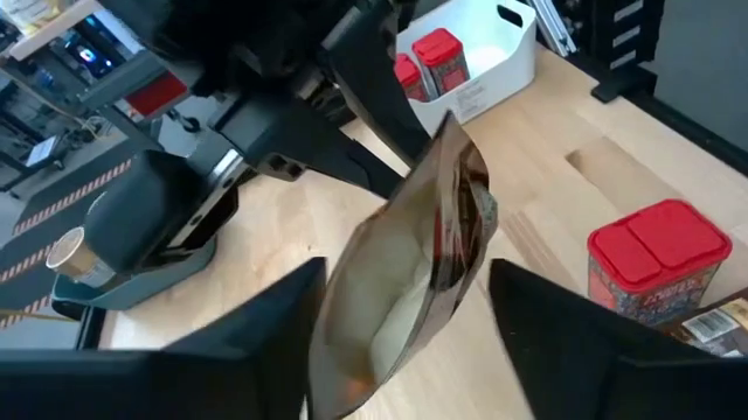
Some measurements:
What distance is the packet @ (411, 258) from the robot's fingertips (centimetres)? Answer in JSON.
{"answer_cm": 2.8}
